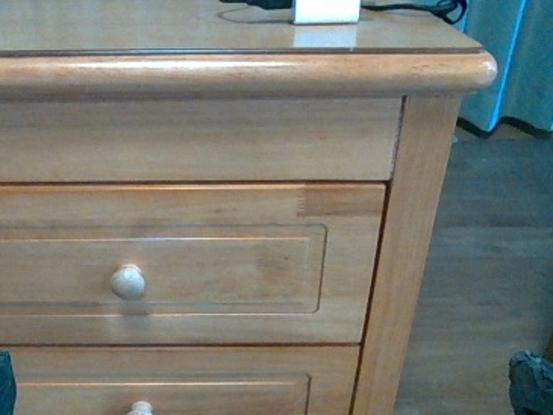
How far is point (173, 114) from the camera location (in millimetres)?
387

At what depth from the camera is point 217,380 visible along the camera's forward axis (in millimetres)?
510

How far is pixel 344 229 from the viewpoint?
445 mm

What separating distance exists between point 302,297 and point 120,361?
161 millimetres

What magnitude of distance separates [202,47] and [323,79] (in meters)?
0.078

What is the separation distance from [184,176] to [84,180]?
7.0 cm

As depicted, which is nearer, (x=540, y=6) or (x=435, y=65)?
(x=435, y=65)

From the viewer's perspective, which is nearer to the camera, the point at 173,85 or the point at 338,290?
the point at 173,85

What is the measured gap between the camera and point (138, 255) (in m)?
0.437

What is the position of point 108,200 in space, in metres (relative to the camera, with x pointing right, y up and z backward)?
(-0.118, 0.005, -0.412)

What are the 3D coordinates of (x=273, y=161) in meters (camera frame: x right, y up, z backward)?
(-0.003, 0.031, -0.413)

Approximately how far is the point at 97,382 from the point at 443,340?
1.863ft

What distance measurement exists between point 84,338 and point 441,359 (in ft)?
1.847

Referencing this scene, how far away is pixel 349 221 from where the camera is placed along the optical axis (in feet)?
1.452

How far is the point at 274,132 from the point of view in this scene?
402 millimetres

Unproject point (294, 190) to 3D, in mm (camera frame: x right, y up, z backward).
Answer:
(12, 12, -425)

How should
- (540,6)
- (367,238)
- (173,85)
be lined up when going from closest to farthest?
(173,85)
(367,238)
(540,6)

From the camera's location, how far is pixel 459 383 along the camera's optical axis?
82.8cm

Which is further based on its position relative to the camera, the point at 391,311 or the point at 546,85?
the point at 546,85

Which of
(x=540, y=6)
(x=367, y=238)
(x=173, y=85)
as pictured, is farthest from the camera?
(x=540, y=6)

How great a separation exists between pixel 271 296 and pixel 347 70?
0.601 feet

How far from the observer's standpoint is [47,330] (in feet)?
1.521

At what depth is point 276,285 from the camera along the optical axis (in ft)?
1.523
